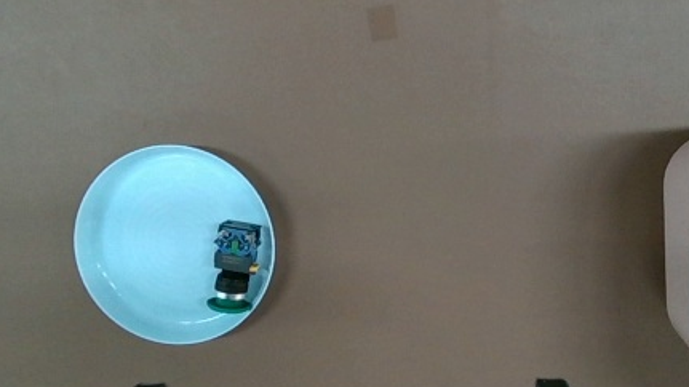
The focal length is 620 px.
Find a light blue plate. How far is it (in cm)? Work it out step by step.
Location: (154, 208)
Edge pixels: (74, 244), (274, 244)
Apparent span = 274 - 74 = 200 px
True span: about 18.1 cm
Distance from the camera = focal length * true span / apparent span = 620 * 18.1 / 200 = 56.1 cm
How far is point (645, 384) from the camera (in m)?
0.568
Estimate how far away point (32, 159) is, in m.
0.574
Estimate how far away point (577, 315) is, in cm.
56.5
